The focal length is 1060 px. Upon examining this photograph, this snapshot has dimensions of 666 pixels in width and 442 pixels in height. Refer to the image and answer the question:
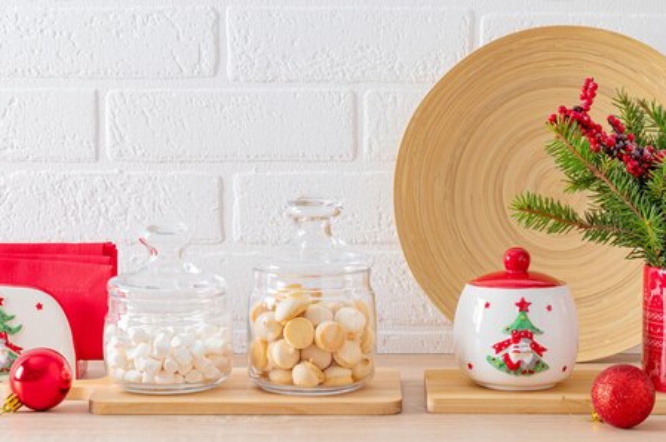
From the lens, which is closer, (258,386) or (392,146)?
(258,386)

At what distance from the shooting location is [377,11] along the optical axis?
1.33 m

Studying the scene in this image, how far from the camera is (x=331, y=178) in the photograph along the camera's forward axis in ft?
4.43

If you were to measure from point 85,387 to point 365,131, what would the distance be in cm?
47

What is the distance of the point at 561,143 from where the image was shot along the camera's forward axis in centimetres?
104

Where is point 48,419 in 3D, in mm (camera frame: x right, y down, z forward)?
(-277, 193, 1046)

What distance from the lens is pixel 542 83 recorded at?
130 centimetres

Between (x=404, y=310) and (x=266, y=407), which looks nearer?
(x=266, y=407)

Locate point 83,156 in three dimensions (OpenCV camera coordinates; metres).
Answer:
(-0.32, -0.08, 1.36)

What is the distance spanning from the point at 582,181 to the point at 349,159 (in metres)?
0.37

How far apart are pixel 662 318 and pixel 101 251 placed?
0.63 metres

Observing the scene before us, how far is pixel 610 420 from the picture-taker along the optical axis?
3.21ft

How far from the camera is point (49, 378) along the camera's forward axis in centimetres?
106

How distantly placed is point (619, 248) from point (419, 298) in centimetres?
26

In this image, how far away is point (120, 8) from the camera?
1.35 m

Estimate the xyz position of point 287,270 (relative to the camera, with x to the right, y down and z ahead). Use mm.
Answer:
(-48, 52, 1105)

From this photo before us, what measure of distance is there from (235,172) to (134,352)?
1.10 ft

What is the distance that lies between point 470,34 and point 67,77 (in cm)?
51

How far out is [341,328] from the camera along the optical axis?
107 cm

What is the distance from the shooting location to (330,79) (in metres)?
1.34

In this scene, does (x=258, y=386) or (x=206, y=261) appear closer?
(x=258, y=386)
